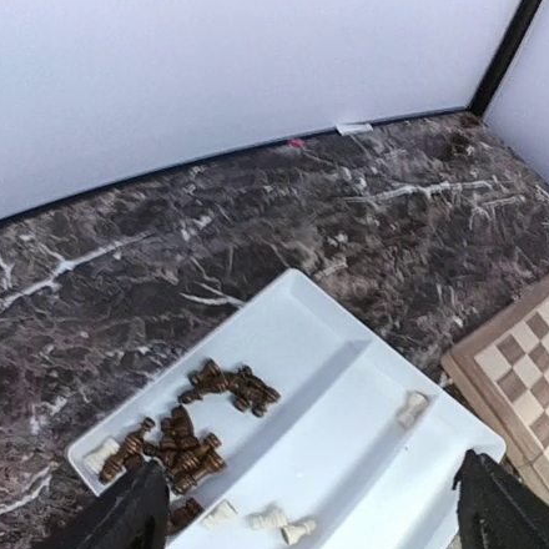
1. how far away is the white divided tray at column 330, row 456 from the camera in this shot
338 mm
2. Where does the white divided tray sit laterally compared with the fingertips?
19 mm to the right
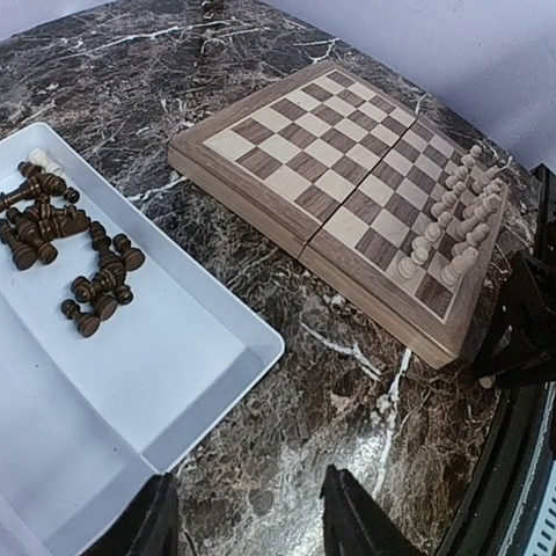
3. how far away is the white divided tray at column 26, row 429 from the camera in this shot
200 mm
4. Where does the white divided tray sit laterally compared with the fingertips?
130 mm to the left
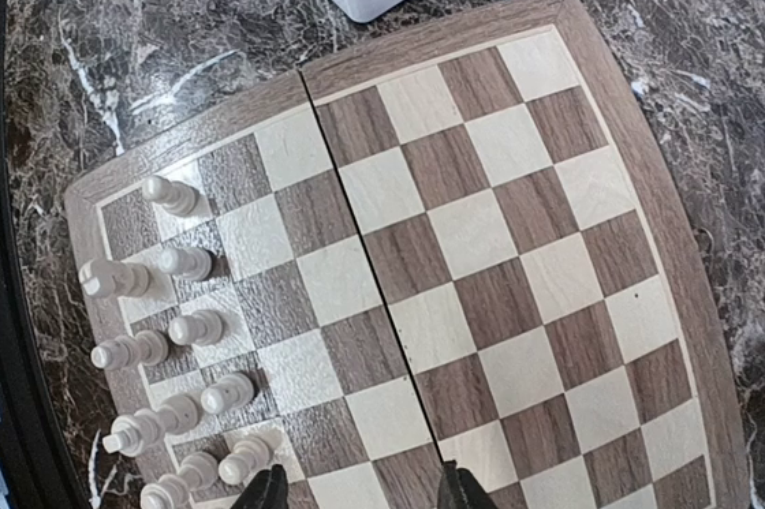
5. how far away is the board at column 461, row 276 from the camera in this shot
187 mm
6. Where does the board sit laterally compared with the fingertips?
39 mm to the right
